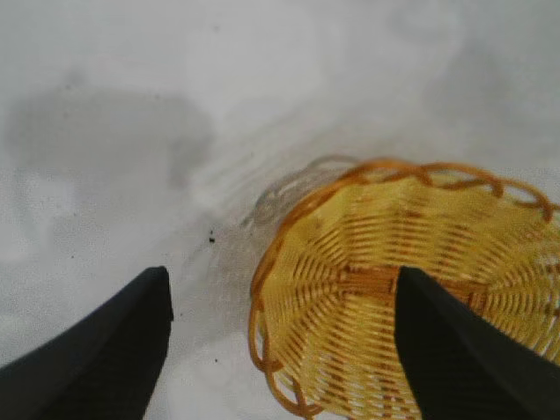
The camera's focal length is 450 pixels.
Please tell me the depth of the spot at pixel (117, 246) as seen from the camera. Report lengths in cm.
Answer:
21.3 cm
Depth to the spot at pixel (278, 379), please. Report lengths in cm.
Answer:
23.0 cm
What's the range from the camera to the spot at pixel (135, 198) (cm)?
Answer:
21.3 cm
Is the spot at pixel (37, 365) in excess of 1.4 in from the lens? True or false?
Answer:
true
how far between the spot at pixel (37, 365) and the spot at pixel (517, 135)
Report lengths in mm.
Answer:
249 mm
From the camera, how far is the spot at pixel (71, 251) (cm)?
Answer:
20.9 cm
